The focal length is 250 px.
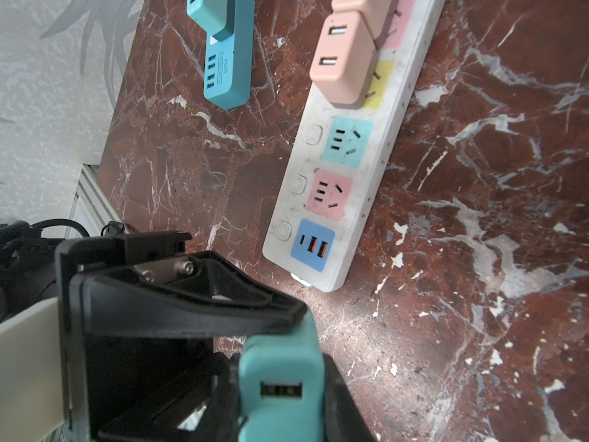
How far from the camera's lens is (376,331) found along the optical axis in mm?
216

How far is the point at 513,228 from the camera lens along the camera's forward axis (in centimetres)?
17.6

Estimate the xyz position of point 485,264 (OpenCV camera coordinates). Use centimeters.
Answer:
(13.1, 2.8, 18.2)

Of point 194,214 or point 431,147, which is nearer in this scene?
point 431,147

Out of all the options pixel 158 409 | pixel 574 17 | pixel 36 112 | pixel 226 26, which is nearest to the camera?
pixel 158 409

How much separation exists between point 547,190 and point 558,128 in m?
0.037

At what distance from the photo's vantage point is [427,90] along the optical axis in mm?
206

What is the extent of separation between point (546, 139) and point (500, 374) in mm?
146

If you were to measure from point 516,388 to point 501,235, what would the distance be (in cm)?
9.3

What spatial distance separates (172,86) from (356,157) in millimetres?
346

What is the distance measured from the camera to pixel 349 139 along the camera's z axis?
20.4 centimetres

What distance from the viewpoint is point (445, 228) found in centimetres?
19.5

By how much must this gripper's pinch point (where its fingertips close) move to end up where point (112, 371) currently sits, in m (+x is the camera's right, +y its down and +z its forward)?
(-0.070, 0.009, 0.007)

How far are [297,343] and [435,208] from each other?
167 mm

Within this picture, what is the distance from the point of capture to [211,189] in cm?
33.0

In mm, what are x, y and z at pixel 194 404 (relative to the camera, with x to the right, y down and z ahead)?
(-50, 85, 120)

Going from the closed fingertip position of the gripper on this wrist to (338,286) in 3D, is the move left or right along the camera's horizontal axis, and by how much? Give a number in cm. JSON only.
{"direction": "right", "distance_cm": 4.5}

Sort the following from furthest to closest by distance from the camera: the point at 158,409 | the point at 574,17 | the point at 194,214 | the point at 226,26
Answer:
the point at 194,214 > the point at 226,26 > the point at 574,17 > the point at 158,409

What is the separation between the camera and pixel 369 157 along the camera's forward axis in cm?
19.6

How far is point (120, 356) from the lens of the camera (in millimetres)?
103

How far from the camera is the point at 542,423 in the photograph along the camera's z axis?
0.540 feet

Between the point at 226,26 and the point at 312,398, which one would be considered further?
the point at 226,26

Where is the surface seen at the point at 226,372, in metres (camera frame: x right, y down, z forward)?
(-0.023, 0.047, 0.080)

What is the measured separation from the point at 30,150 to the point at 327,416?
73.6cm

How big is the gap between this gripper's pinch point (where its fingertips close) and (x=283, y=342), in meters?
0.022

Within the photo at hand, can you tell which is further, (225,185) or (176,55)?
(176,55)

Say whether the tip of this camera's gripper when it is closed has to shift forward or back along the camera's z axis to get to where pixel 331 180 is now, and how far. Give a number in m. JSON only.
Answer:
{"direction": "forward", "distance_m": 0.116}
